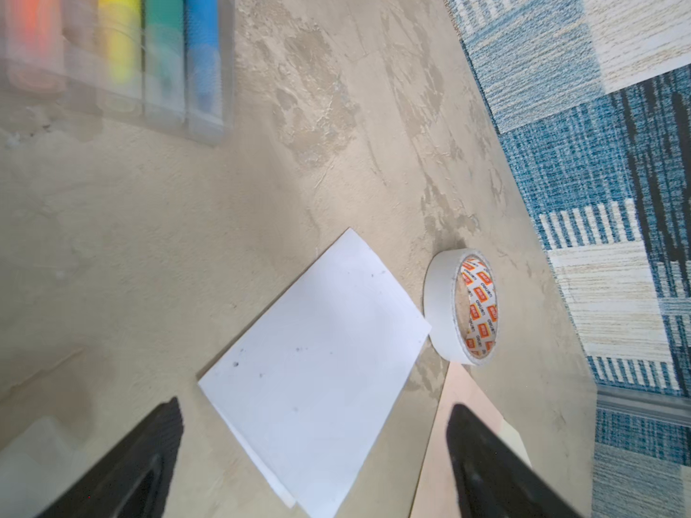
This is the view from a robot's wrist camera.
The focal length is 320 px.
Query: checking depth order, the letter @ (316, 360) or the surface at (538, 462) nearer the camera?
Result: letter @ (316, 360)
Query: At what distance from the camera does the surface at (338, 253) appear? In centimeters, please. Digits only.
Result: 20.2
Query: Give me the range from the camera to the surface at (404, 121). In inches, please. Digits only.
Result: 10.8
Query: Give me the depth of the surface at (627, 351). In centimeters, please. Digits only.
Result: 62.8
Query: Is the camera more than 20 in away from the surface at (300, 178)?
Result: No.
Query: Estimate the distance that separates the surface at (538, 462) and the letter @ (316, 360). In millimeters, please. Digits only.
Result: 390
